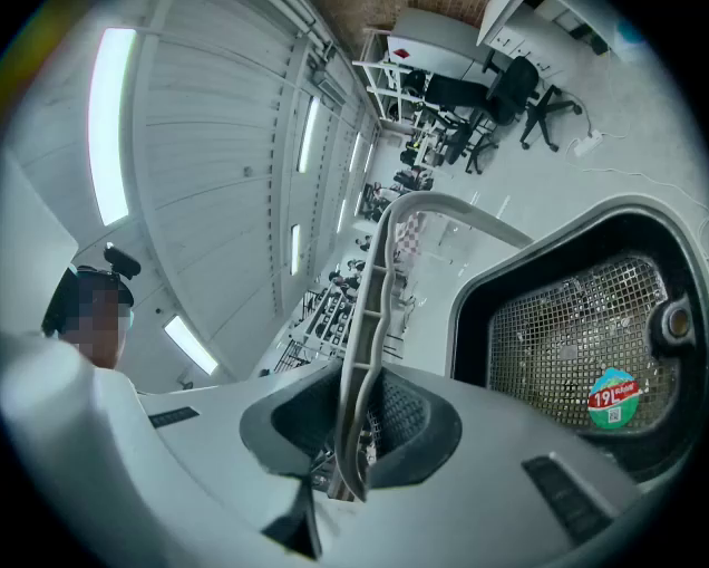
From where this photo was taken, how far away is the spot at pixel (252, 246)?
263 cm
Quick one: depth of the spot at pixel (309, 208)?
413 cm
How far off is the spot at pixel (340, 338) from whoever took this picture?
393 cm
